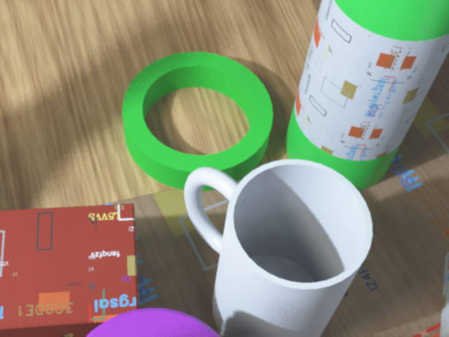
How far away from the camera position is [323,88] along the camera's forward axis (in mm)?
407

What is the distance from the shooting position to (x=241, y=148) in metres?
0.461

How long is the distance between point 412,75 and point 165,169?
0.168m

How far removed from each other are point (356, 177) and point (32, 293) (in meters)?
0.223

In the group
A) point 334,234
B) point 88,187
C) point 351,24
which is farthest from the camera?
point 88,187

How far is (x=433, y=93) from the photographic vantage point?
53.2 cm

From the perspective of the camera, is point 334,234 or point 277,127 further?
point 277,127

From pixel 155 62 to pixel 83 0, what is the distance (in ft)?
0.345

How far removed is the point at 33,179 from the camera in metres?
0.464

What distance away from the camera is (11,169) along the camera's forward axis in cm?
46.6

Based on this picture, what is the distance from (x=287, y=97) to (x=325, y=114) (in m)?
0.101

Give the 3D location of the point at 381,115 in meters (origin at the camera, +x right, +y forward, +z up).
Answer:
(0.091, 0.403, 0.031)

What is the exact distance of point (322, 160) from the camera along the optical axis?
454 mm

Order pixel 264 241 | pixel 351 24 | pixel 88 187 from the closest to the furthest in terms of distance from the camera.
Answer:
pixel 351 24, pixel 264 241, pixel 88 187

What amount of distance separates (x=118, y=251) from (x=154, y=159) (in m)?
0.102

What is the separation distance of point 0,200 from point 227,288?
0.580 feet

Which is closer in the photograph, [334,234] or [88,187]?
[334,234]

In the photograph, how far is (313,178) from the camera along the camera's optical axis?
14.26 inches

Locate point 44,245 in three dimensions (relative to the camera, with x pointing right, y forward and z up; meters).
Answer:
(-0.093, 0.361, -0.040)

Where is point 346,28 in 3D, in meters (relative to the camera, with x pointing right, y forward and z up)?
(0.064, 0.362, 0.073)

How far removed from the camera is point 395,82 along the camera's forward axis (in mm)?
378

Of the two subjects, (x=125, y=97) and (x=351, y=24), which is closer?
(x=351, y=24)

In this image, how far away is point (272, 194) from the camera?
37.8 cm
